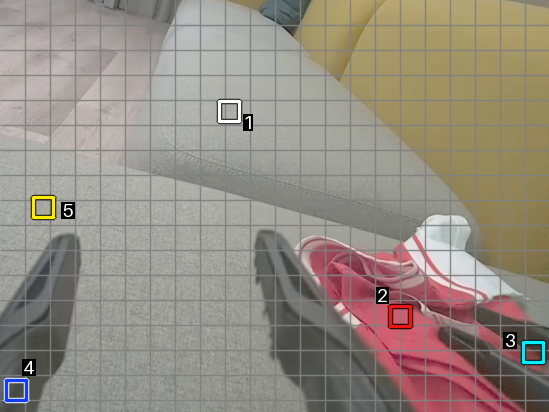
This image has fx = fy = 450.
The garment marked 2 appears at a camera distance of 31.8 centimetres.
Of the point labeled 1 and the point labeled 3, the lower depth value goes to the point labeled 3.
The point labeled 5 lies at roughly 31.5 centimetres from the camera.
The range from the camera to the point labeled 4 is 6.1 centimetres.
